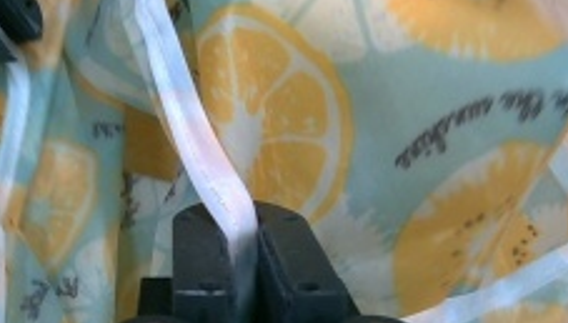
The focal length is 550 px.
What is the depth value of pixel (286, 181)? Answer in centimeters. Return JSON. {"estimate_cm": 12.2}
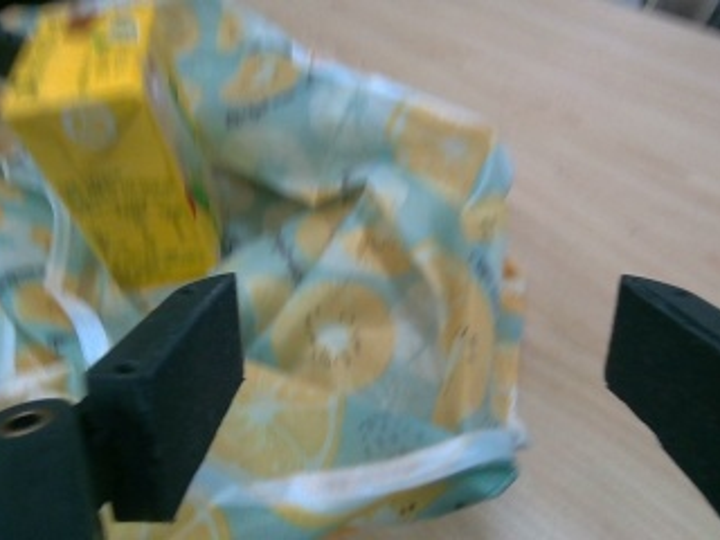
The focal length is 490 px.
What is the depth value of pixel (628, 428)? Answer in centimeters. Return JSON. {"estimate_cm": 18.1}
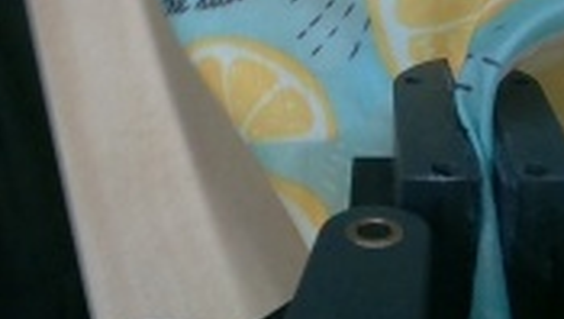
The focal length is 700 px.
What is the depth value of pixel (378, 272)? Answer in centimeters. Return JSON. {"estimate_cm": 6.5}
